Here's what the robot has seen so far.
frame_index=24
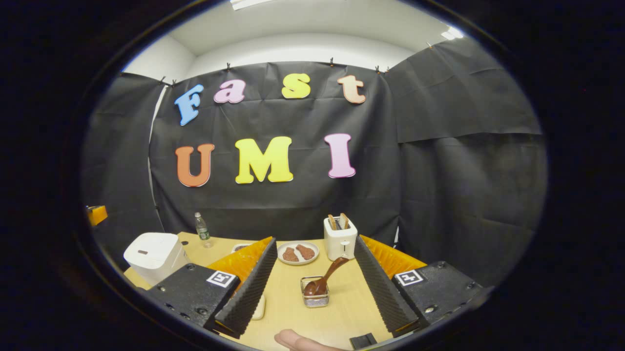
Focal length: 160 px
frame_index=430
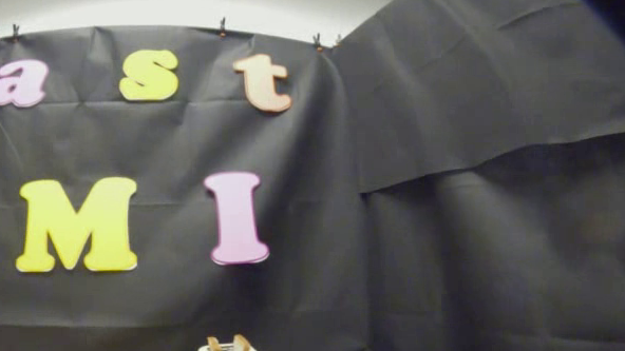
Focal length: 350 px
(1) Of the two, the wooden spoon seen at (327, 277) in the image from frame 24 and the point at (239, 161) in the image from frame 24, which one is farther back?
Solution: The point at (239, 161) in the image from frame 24
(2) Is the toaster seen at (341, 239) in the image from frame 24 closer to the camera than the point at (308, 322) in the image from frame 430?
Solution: Yes
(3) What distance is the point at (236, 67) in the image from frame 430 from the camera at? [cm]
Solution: Approximately 114.9 centimetres
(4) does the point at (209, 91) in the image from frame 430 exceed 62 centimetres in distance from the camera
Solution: Yes
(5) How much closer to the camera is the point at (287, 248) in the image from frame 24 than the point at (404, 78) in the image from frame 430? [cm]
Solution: 32.7 centimetres
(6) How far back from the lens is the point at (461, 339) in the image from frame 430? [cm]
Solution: Approximately 71.6 centimetres
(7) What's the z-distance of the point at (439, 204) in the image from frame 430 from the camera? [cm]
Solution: Approximately 88.5 centimetres
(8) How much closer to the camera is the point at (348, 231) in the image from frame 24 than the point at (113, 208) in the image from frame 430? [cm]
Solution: 23.3 centimetres
